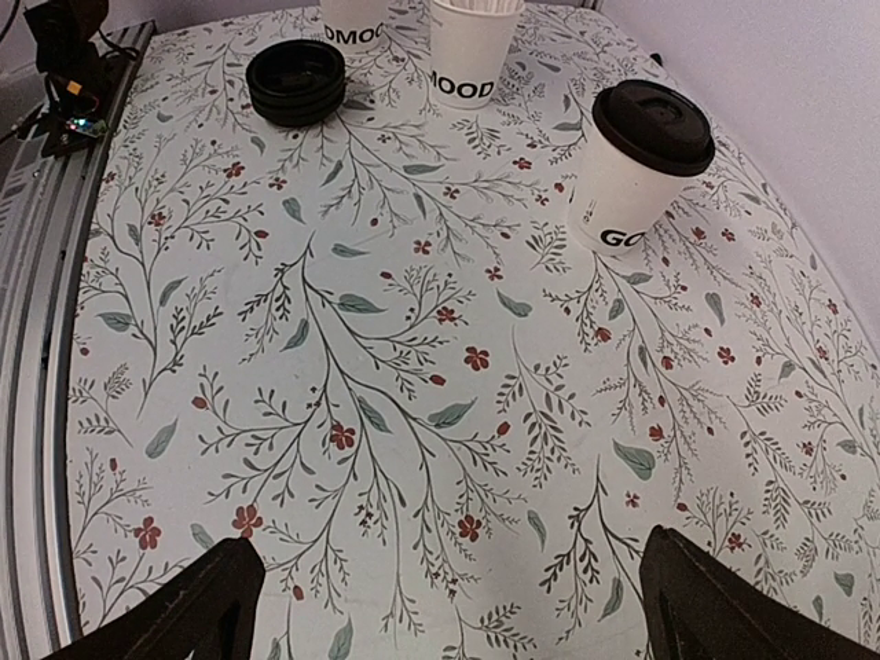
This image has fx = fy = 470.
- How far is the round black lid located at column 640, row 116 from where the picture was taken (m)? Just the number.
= 0.253
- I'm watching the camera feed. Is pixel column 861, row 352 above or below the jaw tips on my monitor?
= above
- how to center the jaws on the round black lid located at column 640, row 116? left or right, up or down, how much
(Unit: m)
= right: 0.122, then up: 0.098
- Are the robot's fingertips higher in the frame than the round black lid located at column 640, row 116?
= no
